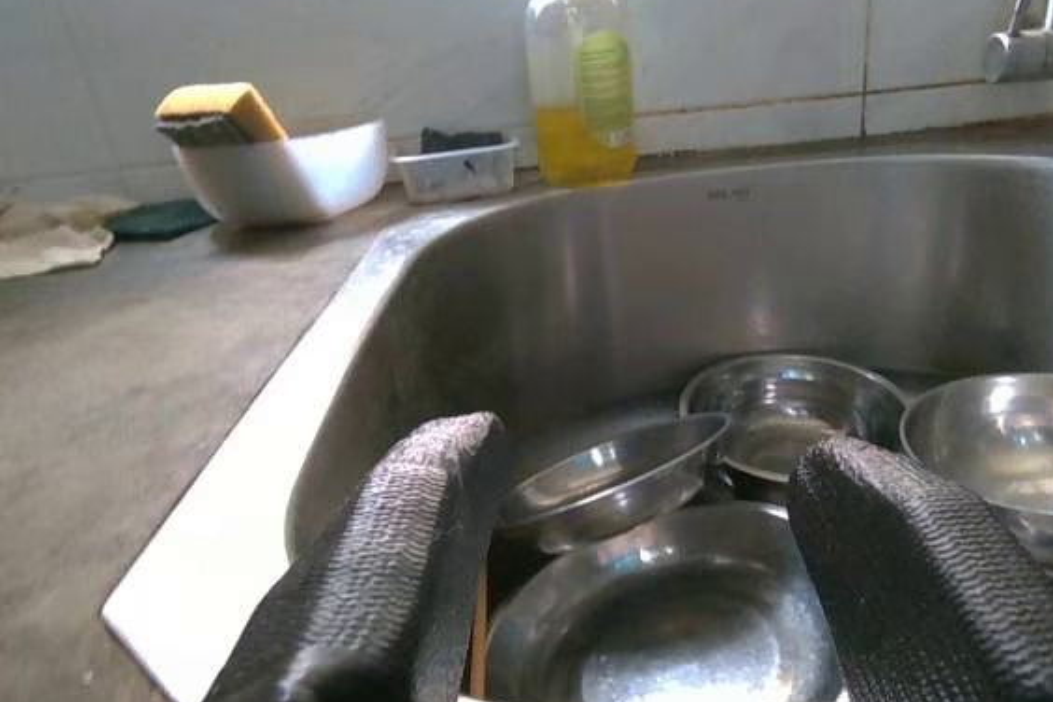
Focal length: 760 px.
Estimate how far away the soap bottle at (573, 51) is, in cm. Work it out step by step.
Physical size ≈ 6.7 cm
Edges: (529, 55), (628, 47)
Apparent size = √((628 - 529)² + (55 - 47)²) = 99 px
Depth = focal length · physical size / apparent size = 760 · 6.7 / 99 = 51.4 cm
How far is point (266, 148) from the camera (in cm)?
45.6
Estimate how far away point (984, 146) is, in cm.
54.1
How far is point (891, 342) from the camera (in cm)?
57.5
